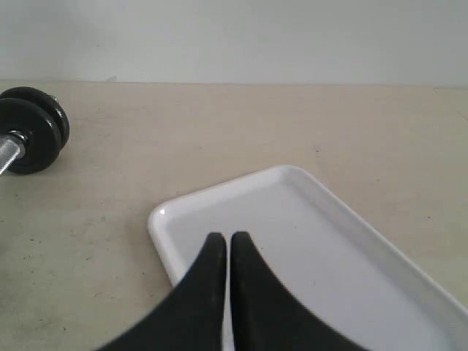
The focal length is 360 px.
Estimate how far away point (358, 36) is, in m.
0.607
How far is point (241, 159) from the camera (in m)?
0.468
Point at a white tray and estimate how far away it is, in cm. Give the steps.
Location: (332, 259)
Opposite edges: (166, 203), (452, 297)
Size in pixels = √((452 − 166)² + (297 − 203)²) = 301 px
Real size ≈ 27.7 cm
Depth = focal length × real size / size in pixels = 360 × 27.7 / 301 = 33.1 cm
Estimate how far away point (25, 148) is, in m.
0.412
